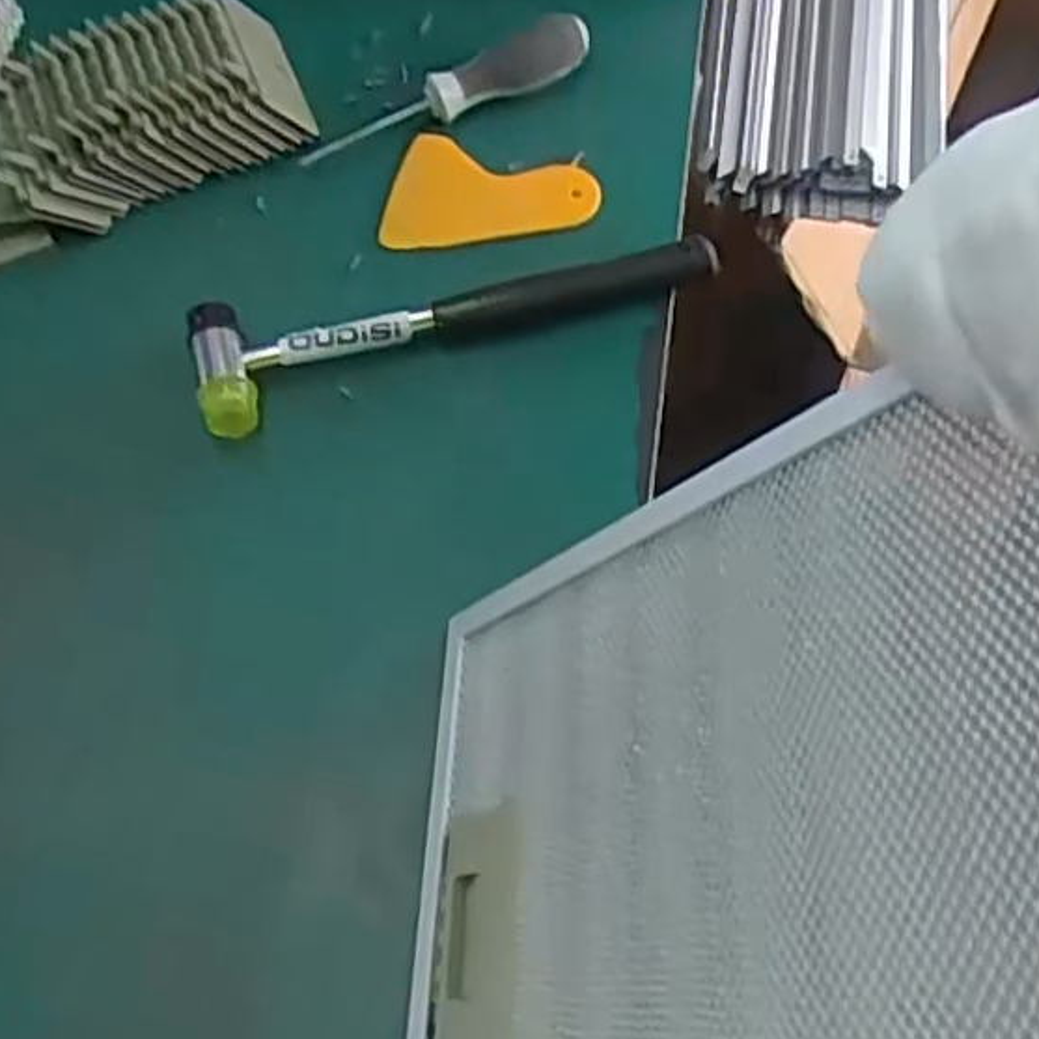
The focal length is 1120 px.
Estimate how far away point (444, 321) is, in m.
0.510
